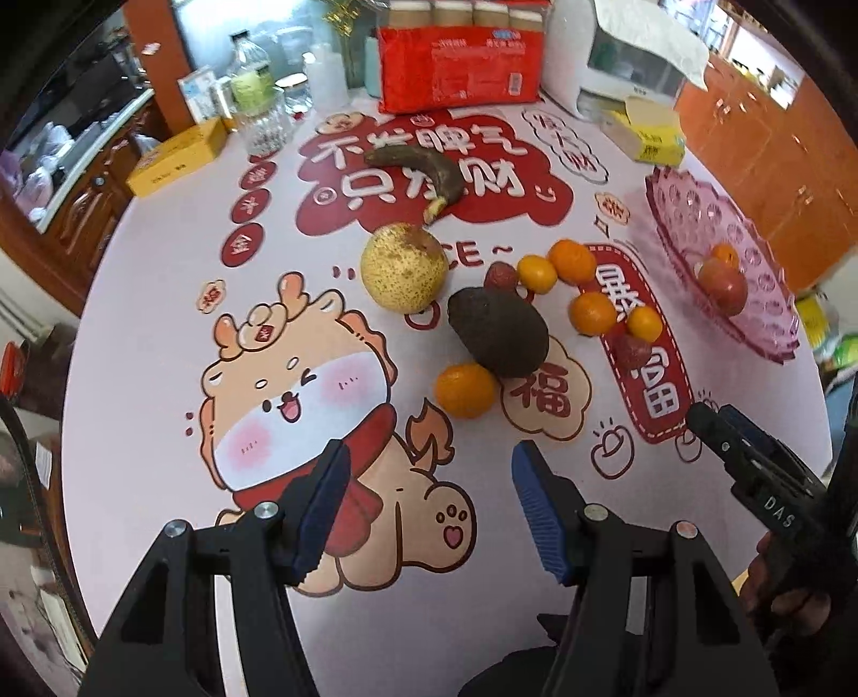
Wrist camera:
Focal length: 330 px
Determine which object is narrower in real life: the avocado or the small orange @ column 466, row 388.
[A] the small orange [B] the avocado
[A] the small orange
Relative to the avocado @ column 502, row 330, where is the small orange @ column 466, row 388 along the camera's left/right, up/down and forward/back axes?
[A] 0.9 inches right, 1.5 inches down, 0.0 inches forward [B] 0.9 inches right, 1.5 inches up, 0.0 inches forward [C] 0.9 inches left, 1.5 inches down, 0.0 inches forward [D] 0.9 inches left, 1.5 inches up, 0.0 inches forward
[C] 0.9 inches left, 1.5 inches down, 0.0 inches forward
